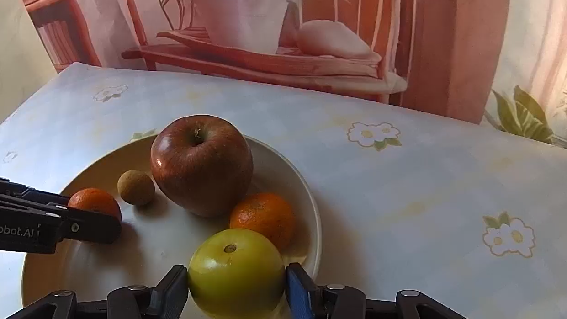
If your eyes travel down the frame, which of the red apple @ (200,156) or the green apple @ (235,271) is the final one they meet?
The green apple
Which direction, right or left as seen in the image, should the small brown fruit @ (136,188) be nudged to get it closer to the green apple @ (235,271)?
Right
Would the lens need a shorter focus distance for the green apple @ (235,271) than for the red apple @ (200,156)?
Yes
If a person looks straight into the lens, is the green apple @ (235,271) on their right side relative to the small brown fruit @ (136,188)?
No
